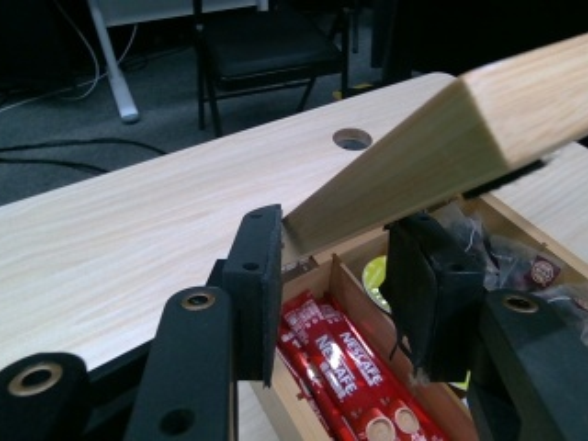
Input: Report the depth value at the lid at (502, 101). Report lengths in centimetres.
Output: Roughly 4.8 cm.
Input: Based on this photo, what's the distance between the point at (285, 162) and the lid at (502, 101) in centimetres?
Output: Roughly 42.3 cm.
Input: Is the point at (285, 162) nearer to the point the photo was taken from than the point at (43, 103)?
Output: Yep.
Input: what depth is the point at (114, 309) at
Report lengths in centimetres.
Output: Roughly 32.6 cm.
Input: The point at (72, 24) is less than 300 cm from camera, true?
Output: Yep.
